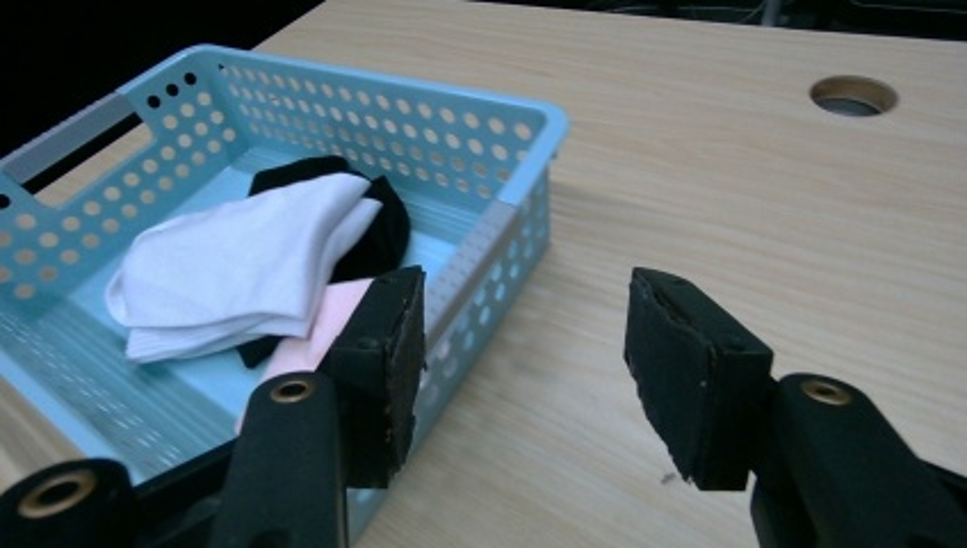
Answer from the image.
Check the length of the cloth located at 222,275. I need it in metres.
About 0.140 m
So how far away from us is the basket located at 240,110 in this picture (metres)?
About 0.369 m
